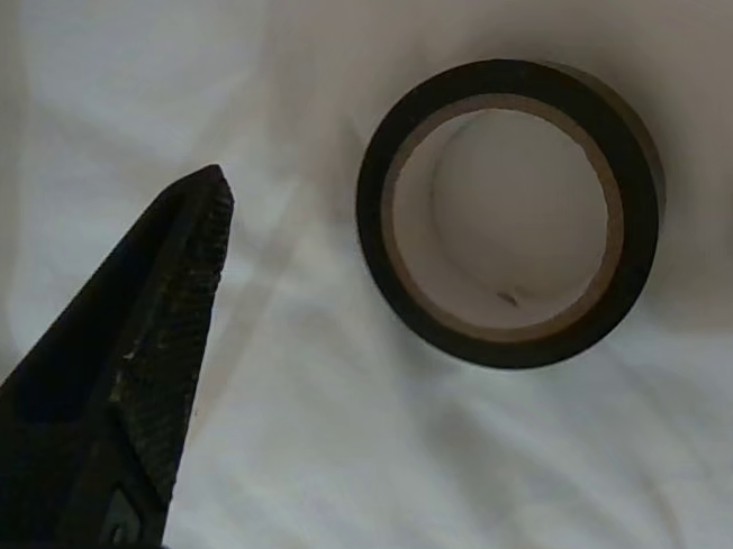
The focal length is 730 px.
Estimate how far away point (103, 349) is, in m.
0.082
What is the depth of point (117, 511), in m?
0.073
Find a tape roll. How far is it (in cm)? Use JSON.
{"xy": [495, 330], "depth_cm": 13.9}
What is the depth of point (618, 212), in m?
0.124
